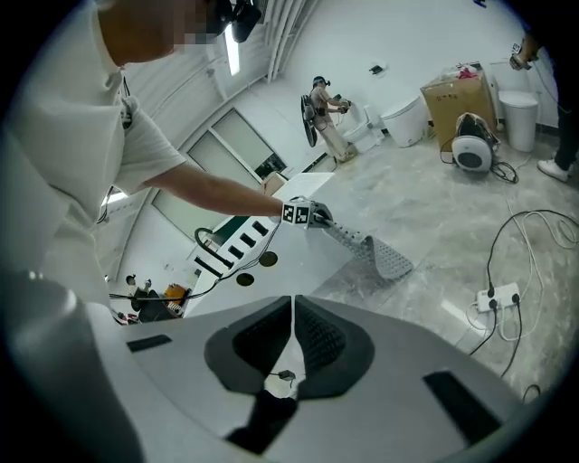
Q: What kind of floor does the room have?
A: A shiny grey floor
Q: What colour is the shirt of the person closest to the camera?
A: White
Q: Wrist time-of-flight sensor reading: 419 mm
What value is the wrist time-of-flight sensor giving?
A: The wrist time-of-flight sensor reads 419 mm.
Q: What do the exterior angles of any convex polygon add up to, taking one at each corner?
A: They always add up to 360 degrees.
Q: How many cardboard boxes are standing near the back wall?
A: One
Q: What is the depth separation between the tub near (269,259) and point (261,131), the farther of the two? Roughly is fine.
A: 2.2m
